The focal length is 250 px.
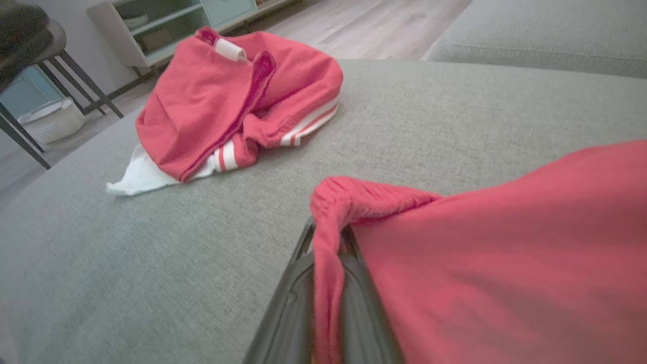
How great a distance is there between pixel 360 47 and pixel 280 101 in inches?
55.10

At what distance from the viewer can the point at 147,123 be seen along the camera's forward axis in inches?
9.92

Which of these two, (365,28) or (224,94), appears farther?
(365,28)

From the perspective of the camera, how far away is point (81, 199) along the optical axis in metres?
0.248

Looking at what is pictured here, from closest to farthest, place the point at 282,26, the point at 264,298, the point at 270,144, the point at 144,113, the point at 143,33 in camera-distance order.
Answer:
the point at 264,298 < the point at 270,144 < the point at 144,113 < the point at 143,33 < the point at 282,26

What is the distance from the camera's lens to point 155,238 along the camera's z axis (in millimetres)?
183

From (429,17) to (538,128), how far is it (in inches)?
70.69

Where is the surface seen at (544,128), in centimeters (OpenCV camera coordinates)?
(15.0, -5.1, 16.6)

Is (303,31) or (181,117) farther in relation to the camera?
(303,31)

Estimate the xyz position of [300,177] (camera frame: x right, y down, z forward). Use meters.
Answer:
(-0.017, -0.018, 0.183)

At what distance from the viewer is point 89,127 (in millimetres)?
1445

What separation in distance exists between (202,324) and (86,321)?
94mm

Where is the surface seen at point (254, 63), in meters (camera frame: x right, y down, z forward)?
(-0.064, -0.128, 0.229)

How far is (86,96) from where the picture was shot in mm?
1477

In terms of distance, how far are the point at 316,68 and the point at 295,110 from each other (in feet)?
0.189

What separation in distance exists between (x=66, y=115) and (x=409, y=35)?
6.646 feet

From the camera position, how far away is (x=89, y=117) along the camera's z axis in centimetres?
156.1

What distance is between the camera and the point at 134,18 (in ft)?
4.780

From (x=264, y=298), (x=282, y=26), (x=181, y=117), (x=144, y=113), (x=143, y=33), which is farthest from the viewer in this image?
(x=282, y=26)

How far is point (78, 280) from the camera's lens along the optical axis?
0.181 meters

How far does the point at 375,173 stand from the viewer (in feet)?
0.553

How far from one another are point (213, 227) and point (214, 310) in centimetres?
5.8

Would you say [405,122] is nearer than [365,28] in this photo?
Yes
